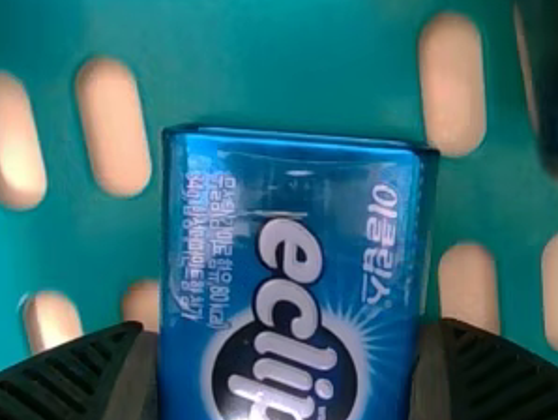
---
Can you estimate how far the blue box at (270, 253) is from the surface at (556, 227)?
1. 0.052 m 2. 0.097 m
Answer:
1
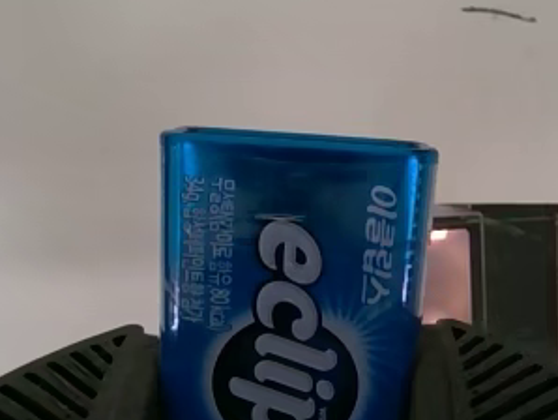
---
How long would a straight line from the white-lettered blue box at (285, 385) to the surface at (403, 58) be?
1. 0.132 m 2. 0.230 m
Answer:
1
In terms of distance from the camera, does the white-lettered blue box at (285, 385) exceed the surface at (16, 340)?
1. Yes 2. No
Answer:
2
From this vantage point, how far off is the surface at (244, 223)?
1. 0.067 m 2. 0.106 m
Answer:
2
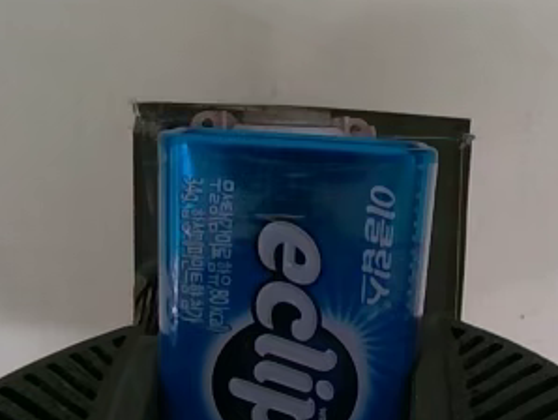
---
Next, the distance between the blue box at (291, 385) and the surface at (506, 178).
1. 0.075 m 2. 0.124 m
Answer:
1
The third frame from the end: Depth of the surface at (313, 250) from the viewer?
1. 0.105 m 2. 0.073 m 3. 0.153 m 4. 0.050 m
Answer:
1
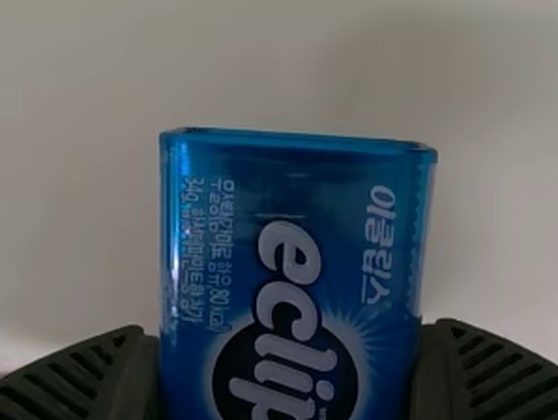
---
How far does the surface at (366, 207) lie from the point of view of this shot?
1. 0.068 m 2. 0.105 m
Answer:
2
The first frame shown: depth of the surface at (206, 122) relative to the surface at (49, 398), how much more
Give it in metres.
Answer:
0.022 m
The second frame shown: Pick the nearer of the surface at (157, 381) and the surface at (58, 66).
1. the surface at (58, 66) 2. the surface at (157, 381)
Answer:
2
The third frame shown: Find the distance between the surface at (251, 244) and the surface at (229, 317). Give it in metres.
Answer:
0.011 m
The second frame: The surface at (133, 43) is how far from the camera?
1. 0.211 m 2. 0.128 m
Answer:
1
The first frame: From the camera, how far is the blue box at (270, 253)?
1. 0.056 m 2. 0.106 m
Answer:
2
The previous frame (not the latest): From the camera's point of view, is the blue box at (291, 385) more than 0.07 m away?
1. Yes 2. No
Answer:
1
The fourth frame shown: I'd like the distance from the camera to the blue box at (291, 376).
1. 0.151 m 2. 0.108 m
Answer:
2
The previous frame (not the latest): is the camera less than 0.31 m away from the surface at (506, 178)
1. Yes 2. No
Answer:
1
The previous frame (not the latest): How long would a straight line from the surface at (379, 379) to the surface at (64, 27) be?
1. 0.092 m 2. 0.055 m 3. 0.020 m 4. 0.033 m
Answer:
1
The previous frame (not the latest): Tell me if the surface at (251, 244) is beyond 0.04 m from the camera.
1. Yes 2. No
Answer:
1
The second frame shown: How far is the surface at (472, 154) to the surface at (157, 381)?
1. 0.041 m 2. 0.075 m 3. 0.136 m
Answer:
3
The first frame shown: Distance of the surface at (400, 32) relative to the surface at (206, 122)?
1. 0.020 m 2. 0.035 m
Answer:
2
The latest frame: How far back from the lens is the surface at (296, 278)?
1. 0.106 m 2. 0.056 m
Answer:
1
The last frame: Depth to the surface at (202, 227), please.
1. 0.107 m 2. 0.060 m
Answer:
1
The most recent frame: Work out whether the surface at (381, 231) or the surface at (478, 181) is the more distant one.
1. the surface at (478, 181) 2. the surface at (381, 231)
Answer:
1
